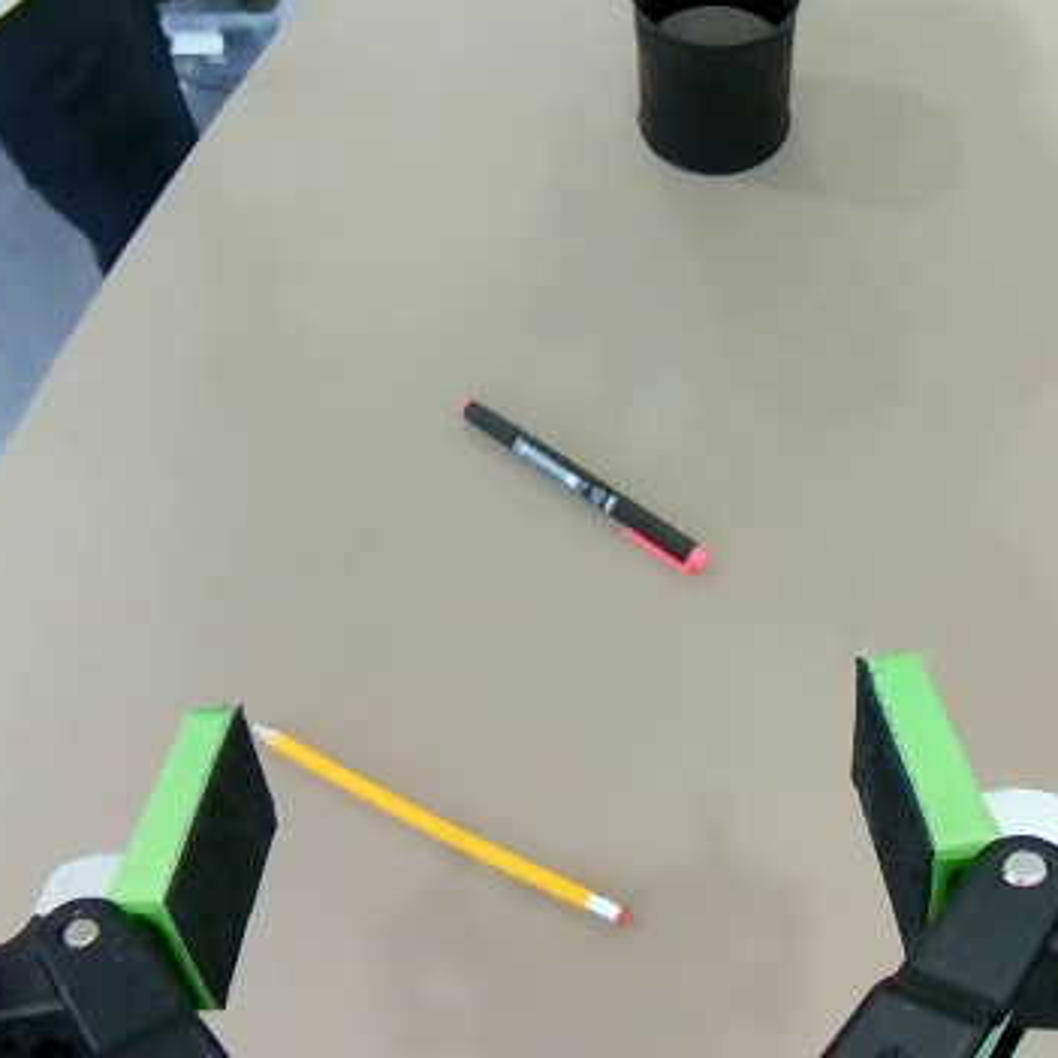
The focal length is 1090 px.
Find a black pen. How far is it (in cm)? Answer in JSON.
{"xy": [673, 547], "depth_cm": 47.3}
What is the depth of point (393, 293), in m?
0.556
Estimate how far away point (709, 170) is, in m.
0.558
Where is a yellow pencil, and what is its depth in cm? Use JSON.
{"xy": [318, 761], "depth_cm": 45.3}
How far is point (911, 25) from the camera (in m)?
0.590
